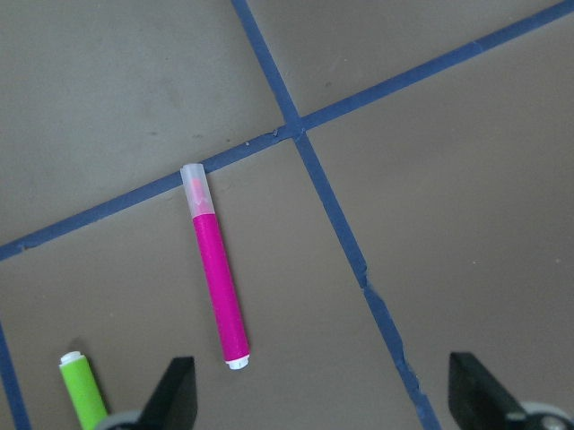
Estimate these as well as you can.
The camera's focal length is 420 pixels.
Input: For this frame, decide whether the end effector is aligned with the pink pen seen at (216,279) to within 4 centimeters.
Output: no
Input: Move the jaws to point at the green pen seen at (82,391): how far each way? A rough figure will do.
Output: 14 centimeters to the left and 6 centimeters down to line up with the green pen seen at (82,391).
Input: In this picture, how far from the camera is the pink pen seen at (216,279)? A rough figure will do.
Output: The pink pen seen at (216,279) sits about 26 centimeters away.
